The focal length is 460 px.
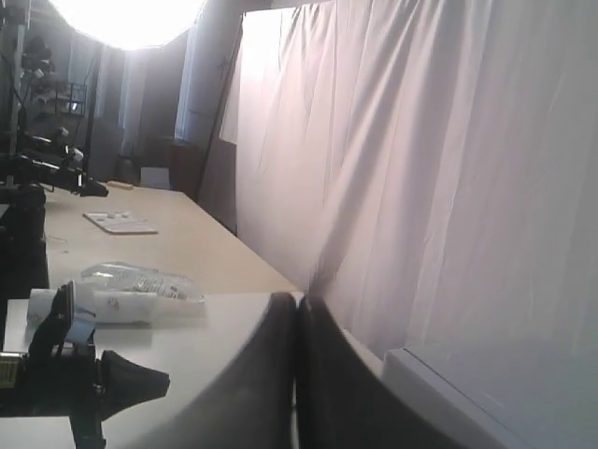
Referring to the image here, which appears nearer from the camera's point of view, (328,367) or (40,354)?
(328,367)

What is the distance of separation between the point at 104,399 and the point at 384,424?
0.500 m

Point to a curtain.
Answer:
[420, 169]

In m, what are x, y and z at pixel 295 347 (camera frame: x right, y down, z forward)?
(0.000, 0.028, 0.090)

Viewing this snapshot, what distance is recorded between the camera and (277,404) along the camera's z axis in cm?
6.9

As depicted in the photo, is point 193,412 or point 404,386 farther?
point 404,386

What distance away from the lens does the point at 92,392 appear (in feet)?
1.580

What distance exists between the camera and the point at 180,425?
63 mm

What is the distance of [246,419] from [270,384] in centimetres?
1.1

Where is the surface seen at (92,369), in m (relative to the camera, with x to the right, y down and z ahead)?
(-0.214, 0.174, 0.487)

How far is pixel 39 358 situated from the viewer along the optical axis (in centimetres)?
47.7

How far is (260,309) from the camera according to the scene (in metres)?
1.195

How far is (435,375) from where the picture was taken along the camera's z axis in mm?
514

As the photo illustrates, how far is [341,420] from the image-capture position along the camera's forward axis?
0.213ft

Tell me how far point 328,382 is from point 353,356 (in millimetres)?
11

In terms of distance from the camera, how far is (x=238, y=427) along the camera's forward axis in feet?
0.204

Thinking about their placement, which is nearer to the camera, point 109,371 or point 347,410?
point 347,410

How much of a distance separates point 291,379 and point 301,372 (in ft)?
0.035
